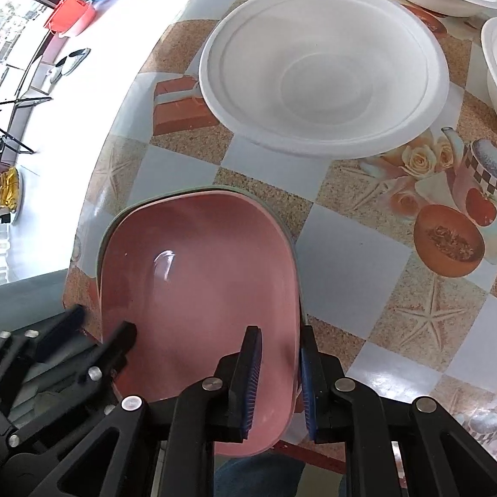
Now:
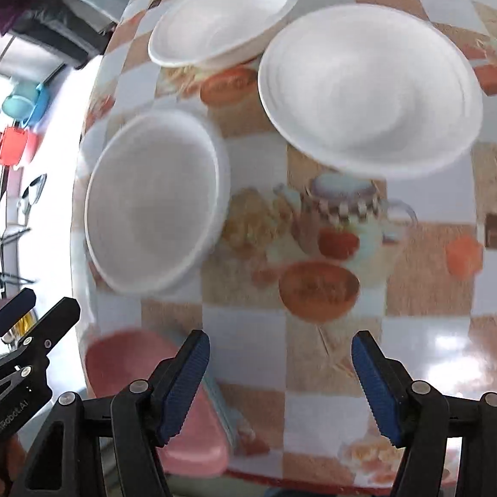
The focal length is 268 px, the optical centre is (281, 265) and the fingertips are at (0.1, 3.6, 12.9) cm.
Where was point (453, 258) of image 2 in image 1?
out of view
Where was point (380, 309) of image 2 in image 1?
[490, 284]
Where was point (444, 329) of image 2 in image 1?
out of view
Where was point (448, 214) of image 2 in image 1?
out of view
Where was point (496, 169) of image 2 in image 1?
out of view
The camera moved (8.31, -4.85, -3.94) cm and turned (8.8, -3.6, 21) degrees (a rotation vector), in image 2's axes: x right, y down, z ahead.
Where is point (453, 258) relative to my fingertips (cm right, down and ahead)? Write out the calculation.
Same point in image 1: out of view, so can't triangulate
Depth by eye: about 16.0 cm
Right of the camera: about 12.2 cm
Down from the camera: about -0.5 cm
From the fingertips = (right, down, depth) - fingertips = (12.2, -0.5, 16.0) - (0.1, 3.6, 12.9) = (12.1, -4.1, 3.1) cm
If I closed now, would that point be between the fingertips? no
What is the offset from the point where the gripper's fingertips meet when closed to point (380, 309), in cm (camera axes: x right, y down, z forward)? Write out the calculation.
Same point in image 1: (490, 284)
Lens distortion: too large to triangulate
Depth by eye: about 17.7 cm
Right of the camera: about 7.0 cm
Down from the camera: about 3.0 cm
From the fingertips = (right, down, depth) - fingertips = (7.0, 3.0, 17.7) - (0.1, 3.6, 12.9) = (6.9, -0.6, 4.8) cm
If I closed now, would that point be between the fingertips? no
